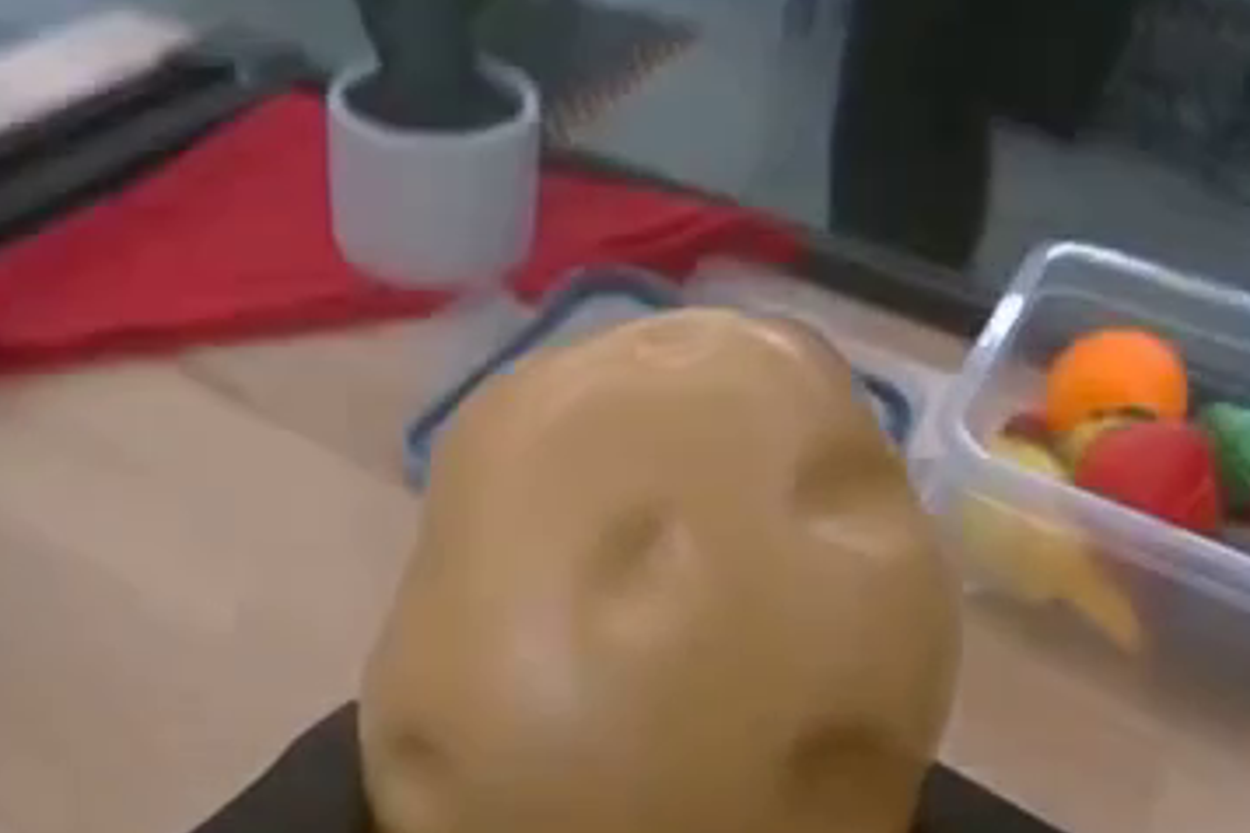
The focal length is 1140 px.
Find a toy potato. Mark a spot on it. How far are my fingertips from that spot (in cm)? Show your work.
Where the fingertips would meet: at (625, 748), depth ≈ 10.9 cm
Toy potato: at (663, 698), depth ≈ 7.7 cm
Ahead = object depth − fingertip depth = 7.7 − 10.9 = -3.2 cm
Right of the fingertips ≈ -0.1 cm
Down from the fingertips ≈ -0.9 cm
Total distance = √(ahead² + right² + down²) = √((-3.2)² + (-0.1)² + (-0.9)²) = 3.3 cm
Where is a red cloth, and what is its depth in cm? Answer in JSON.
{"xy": [201, 250], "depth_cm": 54.8}
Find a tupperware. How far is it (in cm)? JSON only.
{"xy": [1248, 470], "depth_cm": 42.4}
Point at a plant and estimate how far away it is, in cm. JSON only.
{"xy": [439, 166], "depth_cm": 50.0}
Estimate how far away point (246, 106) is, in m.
0.64
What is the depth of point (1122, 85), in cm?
283.7
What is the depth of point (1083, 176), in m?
2.48
